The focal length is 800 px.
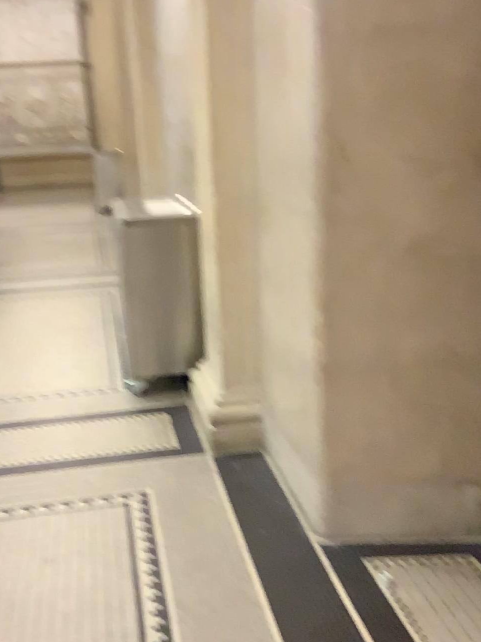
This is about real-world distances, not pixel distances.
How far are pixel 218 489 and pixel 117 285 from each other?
1467 millimetres

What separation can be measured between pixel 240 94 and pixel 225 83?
0.18 m

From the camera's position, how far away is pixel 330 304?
2.69 meters

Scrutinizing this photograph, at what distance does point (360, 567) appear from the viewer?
2736 millimetres

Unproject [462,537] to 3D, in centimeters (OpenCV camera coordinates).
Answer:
(81, 79, 289)

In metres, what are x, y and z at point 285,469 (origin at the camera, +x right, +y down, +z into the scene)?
(0.19, 0.62, 3.33)

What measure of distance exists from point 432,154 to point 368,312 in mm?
543

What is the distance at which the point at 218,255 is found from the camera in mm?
3864

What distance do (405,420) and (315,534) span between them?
21.8 inches

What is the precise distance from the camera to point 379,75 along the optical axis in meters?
2.52

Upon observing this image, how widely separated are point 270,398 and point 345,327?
2.67 ft

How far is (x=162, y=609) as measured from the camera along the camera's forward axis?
253cm

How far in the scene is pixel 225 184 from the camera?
3.70 metres

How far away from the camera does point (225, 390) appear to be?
3.87m

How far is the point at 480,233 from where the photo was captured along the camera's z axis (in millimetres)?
2623

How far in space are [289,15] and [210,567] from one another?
1911 millimetres

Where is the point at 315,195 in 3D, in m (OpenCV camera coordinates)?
(0.25, -0.41, 2.64)

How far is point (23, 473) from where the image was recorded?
361 cm
